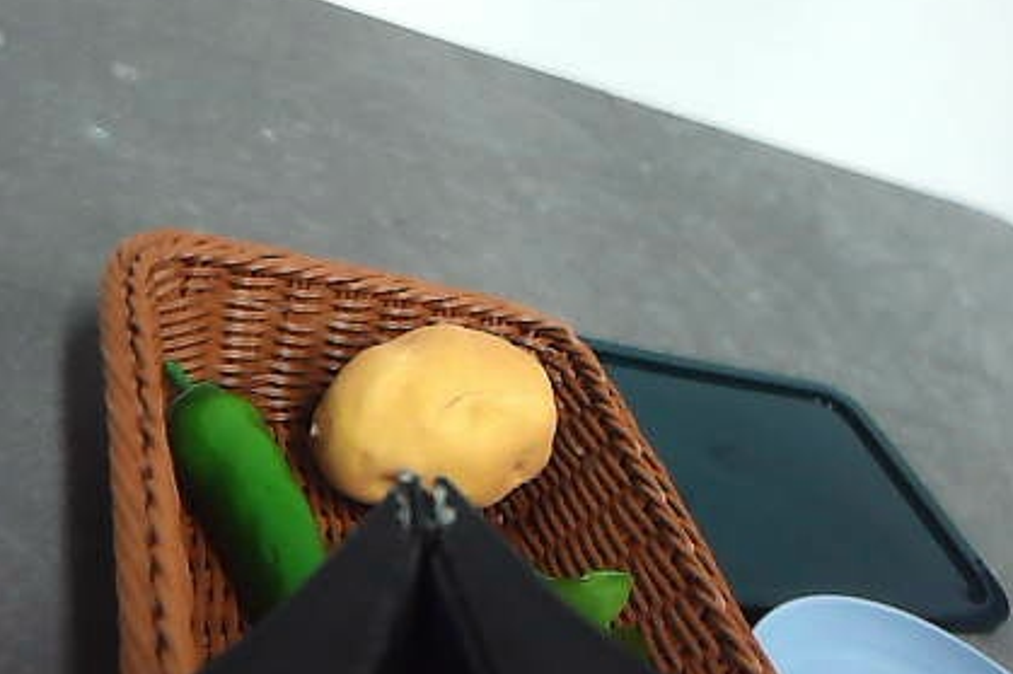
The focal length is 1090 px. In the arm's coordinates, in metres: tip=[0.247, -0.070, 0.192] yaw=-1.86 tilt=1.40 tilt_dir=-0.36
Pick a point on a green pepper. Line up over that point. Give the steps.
Green pepper: at (242, 486)
Spot straight below the gripper: below the picture
Error right in the picture ~ 0.002 m
Error up in the picture ~ 0.151 m
Picture right, in the arm's axes = (cos(yaw), sin(yaw)) = (cos(-1.86), sin(-1.86)) = (-0.285, -0.958)
Picture up, in the arm's axes = (-sin(yaw), cos(yaw)) = (0.958, -0.285)
Move = error right * picture right + error up * picture up = 0.002 * (-0.285, -0.958) + 0.151 * (0.958, -0.285) = (0.144, -0.045) m
Target = tip + move = (0.247, -0.070) + (0.144, -0.045) = (0.391, -0.115) m
Length of the move = sqrt(0.144**2 + (-0.045)**2) = 0.151 m
Lined up before the move (within 0.02 m)? 0.151 >= 0.02, so no
